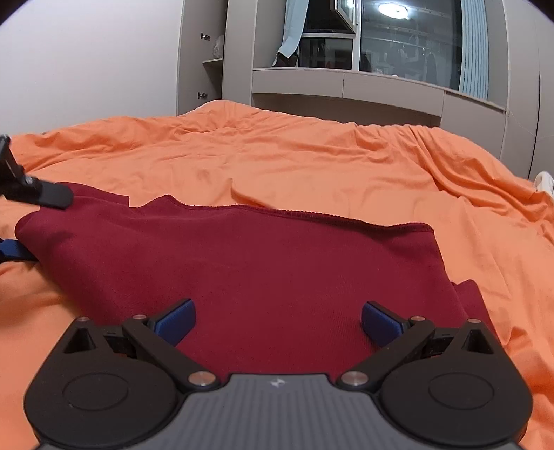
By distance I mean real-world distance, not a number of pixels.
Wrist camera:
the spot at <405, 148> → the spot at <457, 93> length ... 1.065 m
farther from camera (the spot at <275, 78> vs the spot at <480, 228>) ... The spot at <275, 78>
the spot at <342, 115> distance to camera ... 1.714 m
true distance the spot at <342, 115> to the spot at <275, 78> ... 0.553 m
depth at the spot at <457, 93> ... 1.184 m
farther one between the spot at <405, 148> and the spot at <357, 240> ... The spot at <405, 148>
